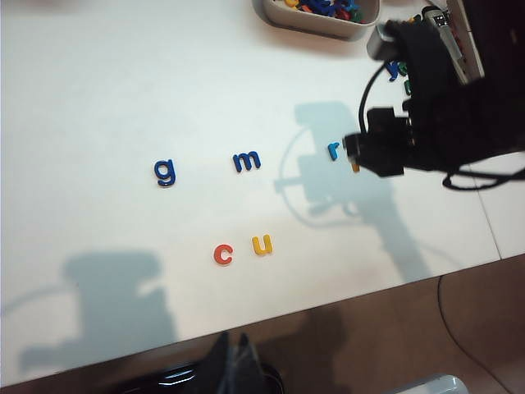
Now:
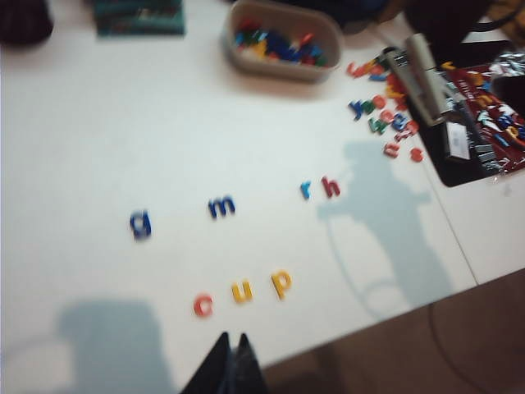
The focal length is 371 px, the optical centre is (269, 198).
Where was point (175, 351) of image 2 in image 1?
[194, 296]
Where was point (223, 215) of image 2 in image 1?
[248, 168]
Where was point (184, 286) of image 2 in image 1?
[205, 235]
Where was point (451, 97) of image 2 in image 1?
hidden
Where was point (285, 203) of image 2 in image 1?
[310, 161]
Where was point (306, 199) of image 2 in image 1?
[333, 159]
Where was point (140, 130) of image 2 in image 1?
[168, 76]
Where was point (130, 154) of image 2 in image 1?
[157, 101]
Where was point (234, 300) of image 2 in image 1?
[254, 251]
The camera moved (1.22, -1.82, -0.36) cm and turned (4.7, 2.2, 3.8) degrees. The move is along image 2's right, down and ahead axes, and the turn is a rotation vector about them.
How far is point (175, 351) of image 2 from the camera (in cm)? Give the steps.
In image 1: (194, 296)
Lens distortion: small
With the camera's turn undone = (194, 296) rotated by (-4.7, -2.2, -3.8) degrees = (185, 336)
Parallax in y = 336 - 351 = -15 px
Pixels from centre = 336 - 198 = 138 px
Depth = (focal length * move down - pixels from centre * move ahead) / parallax = (371 * (-1.82) - 138 * (-0.36)) / (-15) = (-675.22 - (-49.68)) / (-15) = -625.54 / (-15) = 41.7 cm
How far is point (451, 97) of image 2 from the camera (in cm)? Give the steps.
In image 1: hidden, so can't triangulate
Depth by eye ~ 69.6 cm
